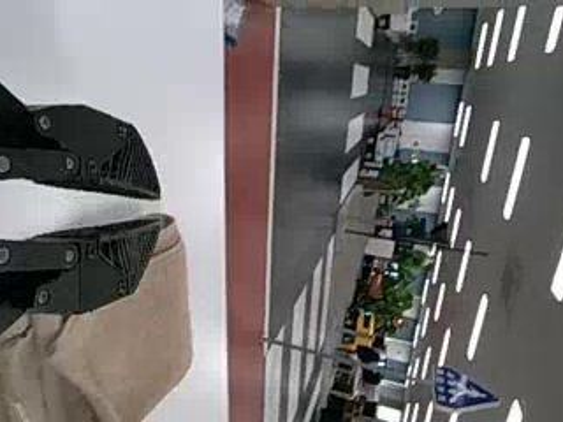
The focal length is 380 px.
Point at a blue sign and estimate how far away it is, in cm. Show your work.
Position in the image: (461, 396)
Endpoints: (435, 390), (489, 390)
Size in the image = 489 − 435 = 54 px
Actual size ≈ 45.2 cm
Depth = focal length × actual size ÷ size in the image = 380 × 45.2 ÷ 54 = 318.1 cm
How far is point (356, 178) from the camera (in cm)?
846.4
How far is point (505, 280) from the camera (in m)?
5.559
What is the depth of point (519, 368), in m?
4.487
